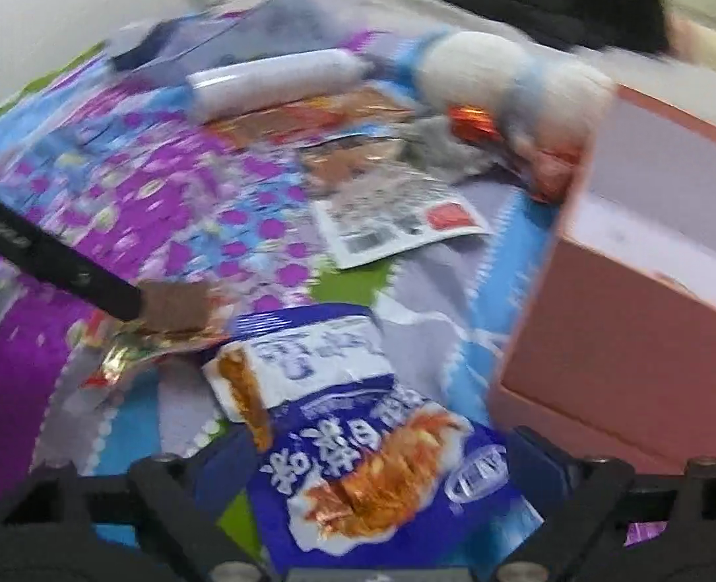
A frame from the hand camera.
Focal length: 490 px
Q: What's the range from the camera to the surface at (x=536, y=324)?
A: Approximately 20 cm
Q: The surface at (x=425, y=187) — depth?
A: Approximately 37 cm
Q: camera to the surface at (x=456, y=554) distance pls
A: Approximately 18 cm
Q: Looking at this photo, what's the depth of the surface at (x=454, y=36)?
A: Approximately 49 cm
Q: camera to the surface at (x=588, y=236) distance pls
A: Approximately 38 cm
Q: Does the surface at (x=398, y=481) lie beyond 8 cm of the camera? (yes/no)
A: Yes
